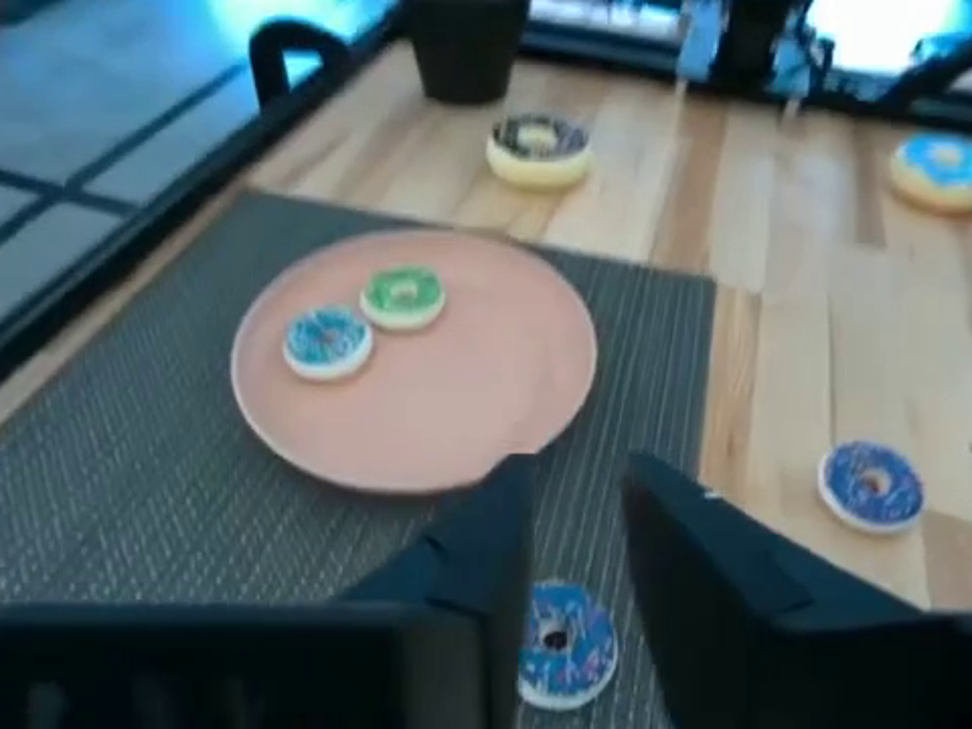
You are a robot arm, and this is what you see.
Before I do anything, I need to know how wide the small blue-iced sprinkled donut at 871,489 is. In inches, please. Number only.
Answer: 1.9
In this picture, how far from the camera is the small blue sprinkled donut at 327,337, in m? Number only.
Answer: 0.366
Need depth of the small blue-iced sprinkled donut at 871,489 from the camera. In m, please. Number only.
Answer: 0.323
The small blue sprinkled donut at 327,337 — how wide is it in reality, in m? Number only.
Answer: 0.048
